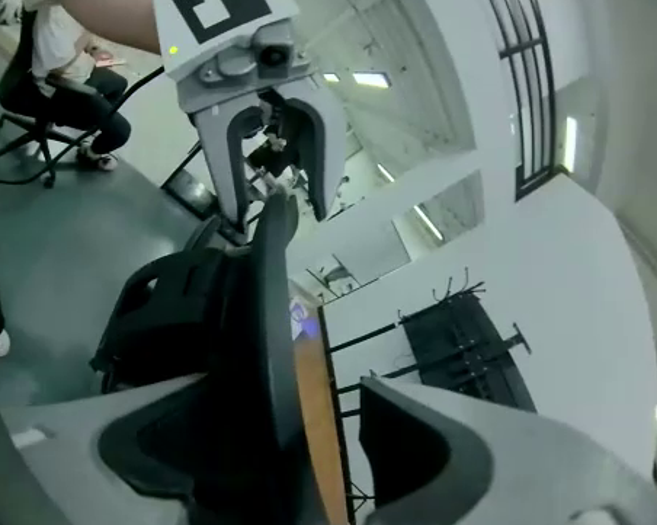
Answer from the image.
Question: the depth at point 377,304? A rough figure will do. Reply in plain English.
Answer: Relative to the camera, point 377,304 sits at a depth of 2.5 m.

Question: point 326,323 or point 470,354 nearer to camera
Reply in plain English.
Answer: From the camera's viewpoint, the closer of point 326,323 and point 470,354 is point 470,354.

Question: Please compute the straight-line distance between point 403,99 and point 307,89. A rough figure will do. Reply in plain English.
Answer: The direct distance between point 403,99 and point 307,89 works out to 3.5 m.

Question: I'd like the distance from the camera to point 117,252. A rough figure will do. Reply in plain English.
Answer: In camera coordinates, point 117,252 has a depth of 0.8 m.

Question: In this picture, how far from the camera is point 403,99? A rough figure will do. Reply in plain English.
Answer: From the viewpoint of this photo, point 403,99 is 2.7 m away.

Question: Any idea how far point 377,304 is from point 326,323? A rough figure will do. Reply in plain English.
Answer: The distance separating point 377,304 and point 326,323 is roughly 0.7 m.

